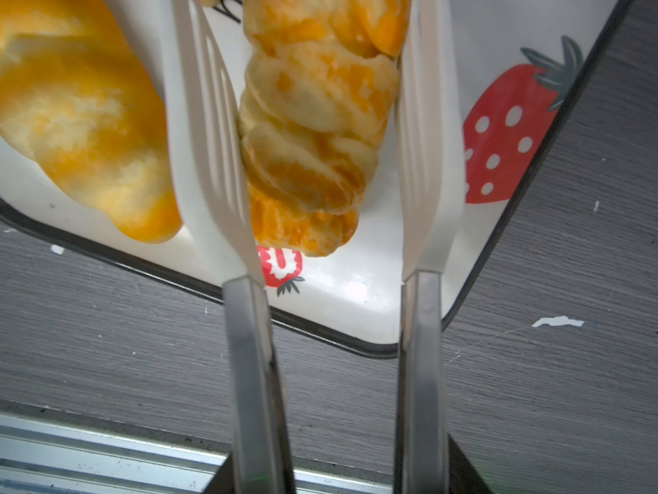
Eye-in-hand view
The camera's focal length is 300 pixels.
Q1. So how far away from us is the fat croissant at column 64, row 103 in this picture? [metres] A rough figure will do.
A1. 0.12

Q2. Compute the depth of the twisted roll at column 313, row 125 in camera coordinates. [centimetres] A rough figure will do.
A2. 11

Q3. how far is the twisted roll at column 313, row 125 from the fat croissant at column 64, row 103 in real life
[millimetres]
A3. 95

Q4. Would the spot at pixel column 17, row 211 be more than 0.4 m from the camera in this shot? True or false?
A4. false

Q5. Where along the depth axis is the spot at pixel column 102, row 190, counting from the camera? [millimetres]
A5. 133

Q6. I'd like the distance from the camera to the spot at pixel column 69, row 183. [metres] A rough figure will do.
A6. 0.13

